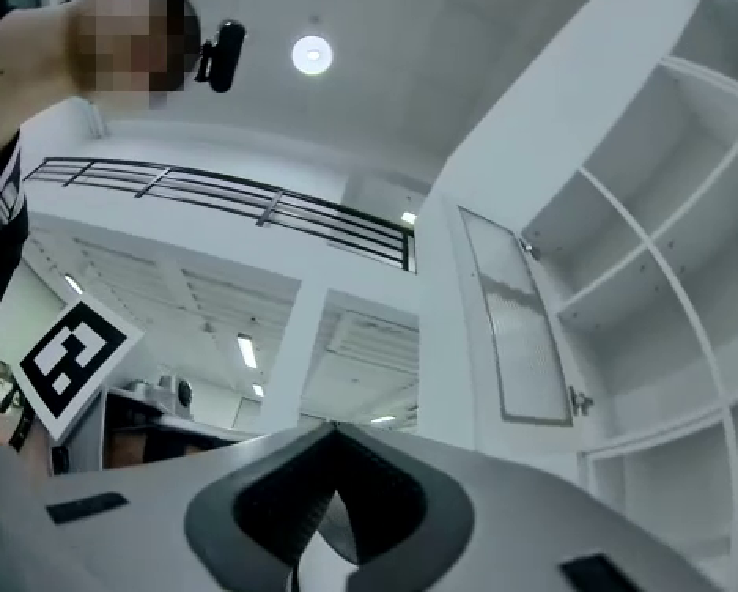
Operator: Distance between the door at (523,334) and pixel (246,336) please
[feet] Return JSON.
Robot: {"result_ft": 9.1}
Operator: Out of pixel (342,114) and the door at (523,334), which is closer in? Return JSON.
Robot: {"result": "door at (523,334)"}
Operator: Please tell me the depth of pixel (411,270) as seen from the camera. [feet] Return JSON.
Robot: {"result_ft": 8.4}
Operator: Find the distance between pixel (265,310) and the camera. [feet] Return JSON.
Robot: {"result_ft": 8.6}
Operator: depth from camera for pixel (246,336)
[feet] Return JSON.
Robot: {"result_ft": 8.3}
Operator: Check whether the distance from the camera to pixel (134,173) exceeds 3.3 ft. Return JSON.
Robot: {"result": true}
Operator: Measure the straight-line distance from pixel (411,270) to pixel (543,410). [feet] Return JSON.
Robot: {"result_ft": 7.5}
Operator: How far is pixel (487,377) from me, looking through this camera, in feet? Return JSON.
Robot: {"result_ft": 1.1}
